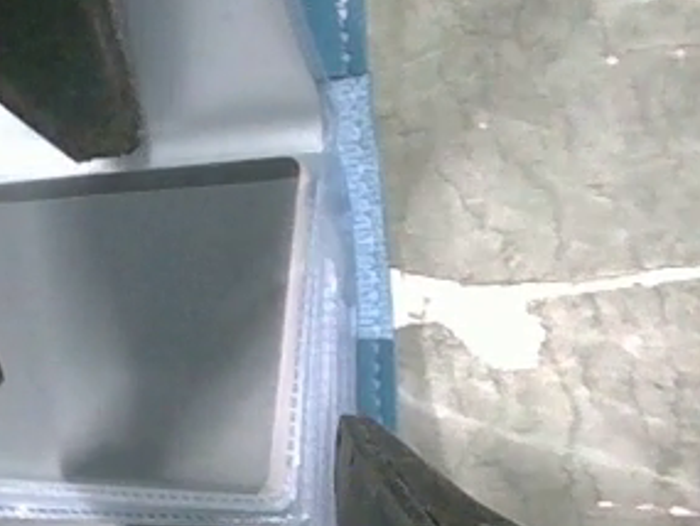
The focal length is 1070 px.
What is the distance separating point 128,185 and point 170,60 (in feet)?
0.079

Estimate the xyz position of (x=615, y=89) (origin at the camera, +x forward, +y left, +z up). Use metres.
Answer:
(0.169, -0.039, 0.026)

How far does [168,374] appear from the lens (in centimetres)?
16.6

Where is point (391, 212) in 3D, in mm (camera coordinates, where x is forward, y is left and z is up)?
(181, -6, 8)

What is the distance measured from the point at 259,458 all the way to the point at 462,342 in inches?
1.60

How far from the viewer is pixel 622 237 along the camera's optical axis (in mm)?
170

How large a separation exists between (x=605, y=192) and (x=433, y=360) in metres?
0.038

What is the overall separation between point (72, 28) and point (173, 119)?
28 millimetres

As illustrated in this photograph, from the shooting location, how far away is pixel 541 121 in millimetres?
173

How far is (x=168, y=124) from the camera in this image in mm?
186

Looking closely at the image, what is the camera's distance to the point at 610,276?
0.171 m

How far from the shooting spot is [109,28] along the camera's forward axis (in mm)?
165

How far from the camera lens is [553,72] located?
17.2 cm

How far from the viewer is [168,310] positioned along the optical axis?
169 mm

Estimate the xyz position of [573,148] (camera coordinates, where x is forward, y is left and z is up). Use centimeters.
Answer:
(17.2, -3.3, 1.7)

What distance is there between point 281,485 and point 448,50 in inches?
2.92

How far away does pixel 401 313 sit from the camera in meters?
0.181

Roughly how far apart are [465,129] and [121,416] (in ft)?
0.235
